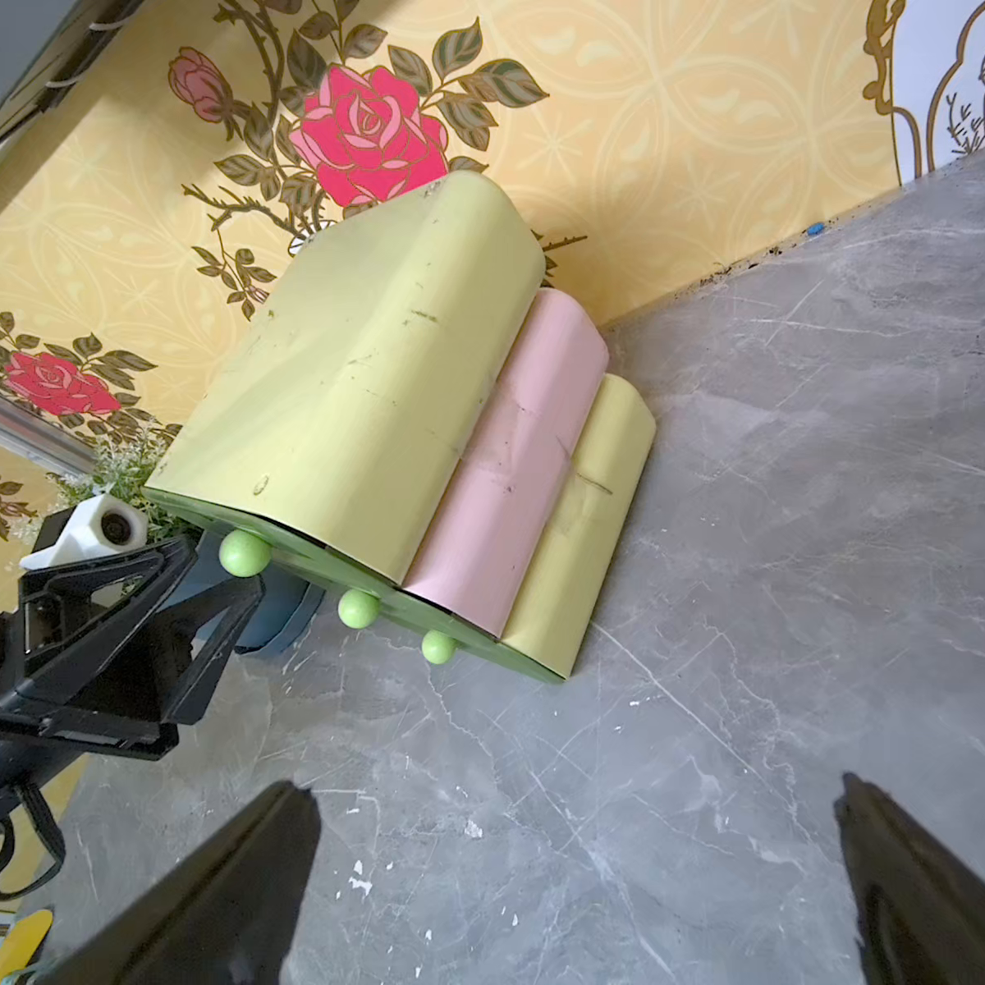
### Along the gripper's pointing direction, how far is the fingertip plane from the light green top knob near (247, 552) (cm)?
18 cm

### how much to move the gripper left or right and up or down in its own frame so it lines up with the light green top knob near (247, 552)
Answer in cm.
Left: 16 cm, down: 6 cm

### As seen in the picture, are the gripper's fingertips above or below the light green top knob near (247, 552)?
Below

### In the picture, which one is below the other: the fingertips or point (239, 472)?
The fingertips

